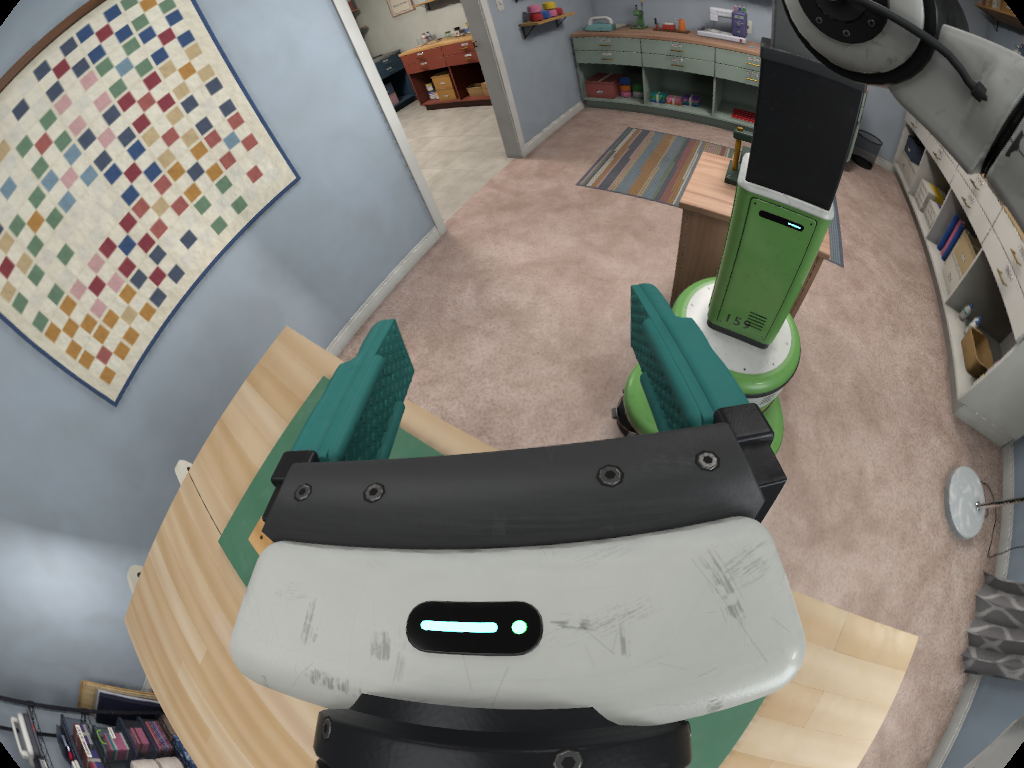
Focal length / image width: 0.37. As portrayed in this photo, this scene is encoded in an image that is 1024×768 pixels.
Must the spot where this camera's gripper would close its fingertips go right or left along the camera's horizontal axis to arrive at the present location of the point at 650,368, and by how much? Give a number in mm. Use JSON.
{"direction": "right", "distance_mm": 47}

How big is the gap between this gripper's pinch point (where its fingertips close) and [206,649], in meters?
0.683

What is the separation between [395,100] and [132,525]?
17.647 ft

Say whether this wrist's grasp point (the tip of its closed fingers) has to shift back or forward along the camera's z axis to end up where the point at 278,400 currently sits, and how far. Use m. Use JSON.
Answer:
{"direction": "forward", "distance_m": 0.394}

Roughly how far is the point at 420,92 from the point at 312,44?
10.909ft

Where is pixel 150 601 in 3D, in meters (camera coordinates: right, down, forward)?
(-0.708, 0.426, 0.399)

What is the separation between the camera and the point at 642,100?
8.269ft

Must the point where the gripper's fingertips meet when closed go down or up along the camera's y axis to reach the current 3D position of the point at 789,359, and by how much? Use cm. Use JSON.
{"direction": "up", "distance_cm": 4.1}

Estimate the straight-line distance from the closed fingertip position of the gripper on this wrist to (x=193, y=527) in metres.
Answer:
0.698

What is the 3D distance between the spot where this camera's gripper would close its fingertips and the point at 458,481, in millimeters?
96

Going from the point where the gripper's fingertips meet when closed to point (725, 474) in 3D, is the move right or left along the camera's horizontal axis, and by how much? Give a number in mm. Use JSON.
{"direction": "right", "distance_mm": 35}

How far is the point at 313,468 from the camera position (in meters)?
0.073

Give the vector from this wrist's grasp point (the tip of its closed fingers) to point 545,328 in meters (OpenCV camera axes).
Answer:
(0.145, -0.220, 1.473)

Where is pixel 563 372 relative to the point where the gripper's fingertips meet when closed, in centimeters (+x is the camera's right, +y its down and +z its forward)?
(20.5, -2.4, 134.5)

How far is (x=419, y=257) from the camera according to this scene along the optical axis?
2.073 metres

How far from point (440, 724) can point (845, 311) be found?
2.118 m

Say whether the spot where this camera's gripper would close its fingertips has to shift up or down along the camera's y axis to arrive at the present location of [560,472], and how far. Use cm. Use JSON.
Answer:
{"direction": "down", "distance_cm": 3.8}

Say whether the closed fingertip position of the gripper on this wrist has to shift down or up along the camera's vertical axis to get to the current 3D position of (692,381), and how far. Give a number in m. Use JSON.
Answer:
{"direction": "down", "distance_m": 0.022}

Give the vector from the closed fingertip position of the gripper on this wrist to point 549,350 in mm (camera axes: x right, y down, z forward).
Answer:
(156, -118, 1412)

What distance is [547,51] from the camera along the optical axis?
209.9cm
